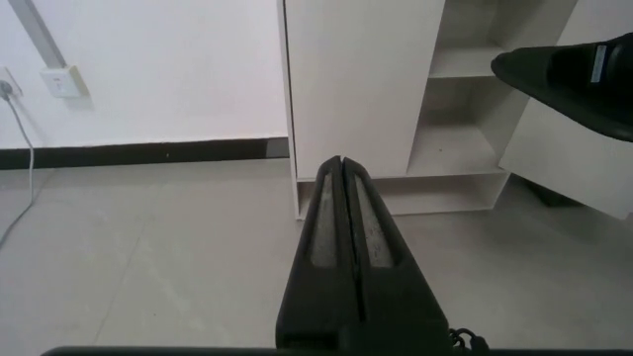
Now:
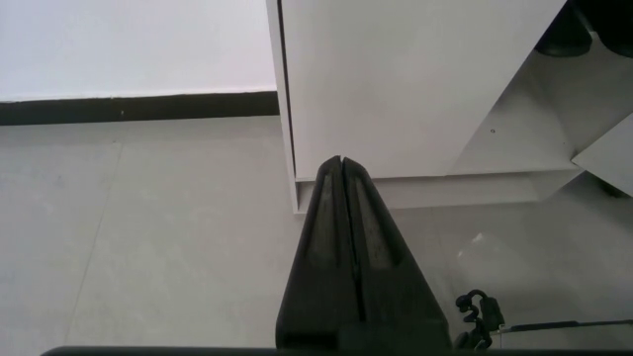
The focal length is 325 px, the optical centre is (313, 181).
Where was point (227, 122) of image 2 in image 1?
[246, 161]
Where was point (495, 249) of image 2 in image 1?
[457, 243]
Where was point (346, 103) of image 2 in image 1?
[328, 114]
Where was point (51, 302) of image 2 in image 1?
[103, 281]
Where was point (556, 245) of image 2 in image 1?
[507, 240]
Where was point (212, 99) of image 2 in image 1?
[235, 143]
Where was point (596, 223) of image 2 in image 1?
[538, 224]
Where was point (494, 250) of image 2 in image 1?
[456, 244]
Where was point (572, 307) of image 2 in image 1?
[523, 282]
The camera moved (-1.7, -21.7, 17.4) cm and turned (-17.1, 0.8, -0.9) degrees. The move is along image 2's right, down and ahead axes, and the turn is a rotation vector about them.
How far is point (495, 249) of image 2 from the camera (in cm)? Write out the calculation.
Match in image 1: (457, 243)
Lens distortion: small
With the camera's turn undone = (457, 243) rotated by (17.1, -0.8, 0.9) degrees = (450, 147)
Disparity in y = 147 - 249 = -102 px
Pixels from centre = 147 - 181 = -34 px
Depth = (focal length * move down - pixels from centre * move ahead) / disparity = (325 * (-21.7) - (-34) * 17.4) / (-102) = (-7052.5 - (-591.6)) / (-102) = -6460.9 / (-102) = 63.3 cm
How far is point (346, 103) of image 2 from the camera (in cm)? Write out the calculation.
Match in image 1: (328, 114)
Lens distortion: small
With the camera's turn undone = (328, 114) rotated by (17.1, -0.8, 0.9) degrees = (327, 3)
Disparity in y = 3 - 103 = -100 px
Pixels from centre = 3 - 181 = -178 px
Depth = (focal length * move down - pixels from centre * move ahead) / disparity = (325 * (-21.7) - (-178) * 17.4) / (-100) = (-7052.5 - (-3097.2)) / (-100) = -3955.3 / (-100) = 39.6 cm
